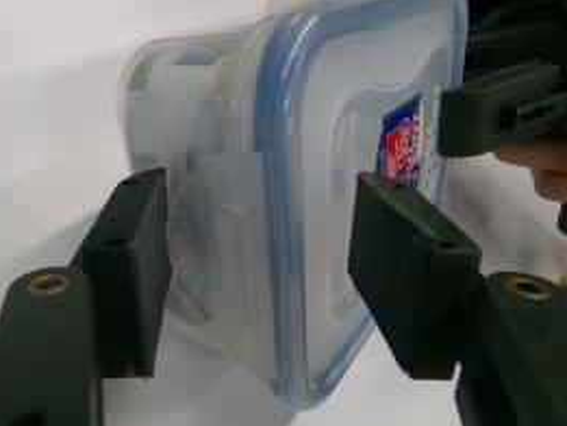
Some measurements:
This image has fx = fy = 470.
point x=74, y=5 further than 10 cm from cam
yes
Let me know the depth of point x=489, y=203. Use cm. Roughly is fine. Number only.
33
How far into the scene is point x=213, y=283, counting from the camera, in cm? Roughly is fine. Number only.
12
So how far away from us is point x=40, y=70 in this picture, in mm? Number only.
156
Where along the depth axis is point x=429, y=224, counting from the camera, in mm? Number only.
87
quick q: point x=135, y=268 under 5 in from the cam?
yes
